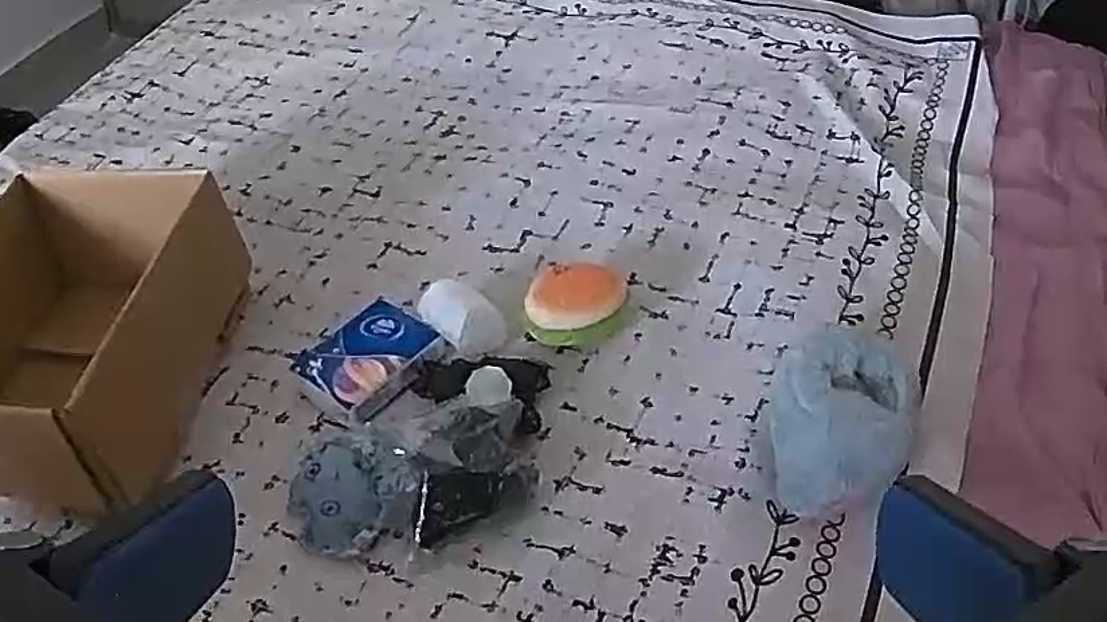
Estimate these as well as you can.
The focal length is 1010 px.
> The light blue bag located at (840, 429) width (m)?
0.074
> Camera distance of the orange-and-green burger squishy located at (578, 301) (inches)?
21.8
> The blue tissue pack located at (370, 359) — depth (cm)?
53.9
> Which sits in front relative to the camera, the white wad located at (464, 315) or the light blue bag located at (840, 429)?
light blue bag
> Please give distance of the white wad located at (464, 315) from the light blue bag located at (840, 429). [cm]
21.0
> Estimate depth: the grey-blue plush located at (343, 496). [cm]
46.4
